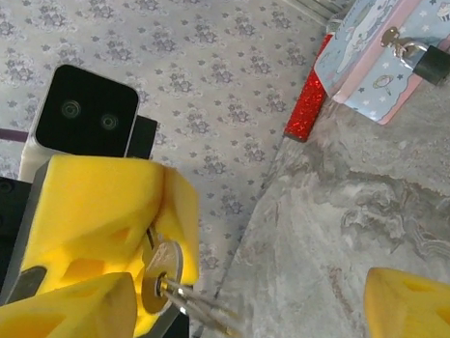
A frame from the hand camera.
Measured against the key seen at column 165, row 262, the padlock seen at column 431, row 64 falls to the right in the image.
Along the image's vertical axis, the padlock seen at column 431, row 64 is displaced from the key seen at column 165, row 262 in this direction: up.
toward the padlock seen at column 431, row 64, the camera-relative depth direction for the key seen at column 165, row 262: farther
